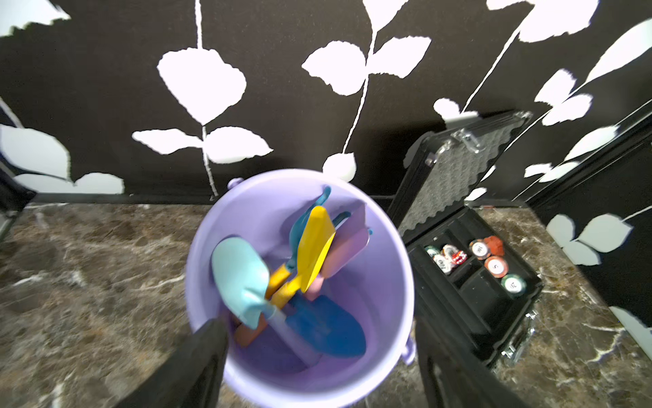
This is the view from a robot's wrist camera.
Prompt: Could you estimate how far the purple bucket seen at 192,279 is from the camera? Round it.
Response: 18 centimeters.

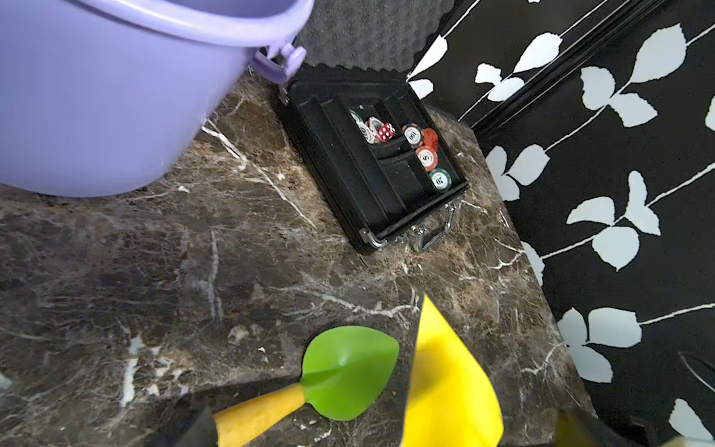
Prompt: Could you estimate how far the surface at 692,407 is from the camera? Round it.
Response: 56 centimeters.

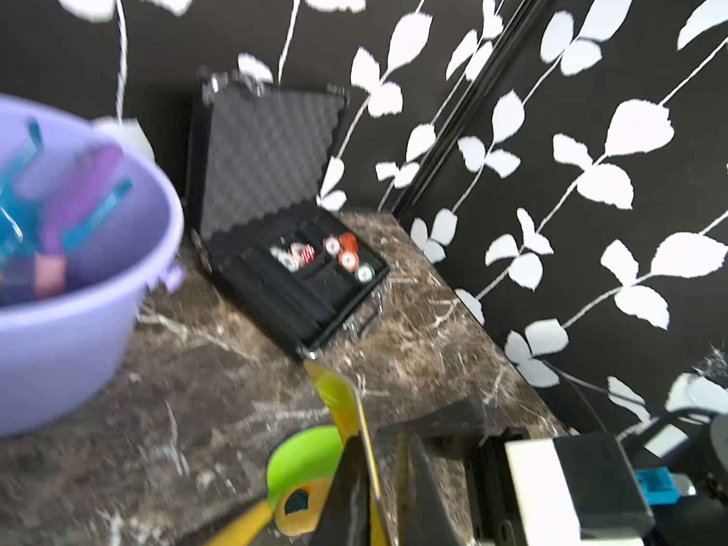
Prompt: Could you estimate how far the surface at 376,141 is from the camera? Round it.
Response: 73 centimeters.

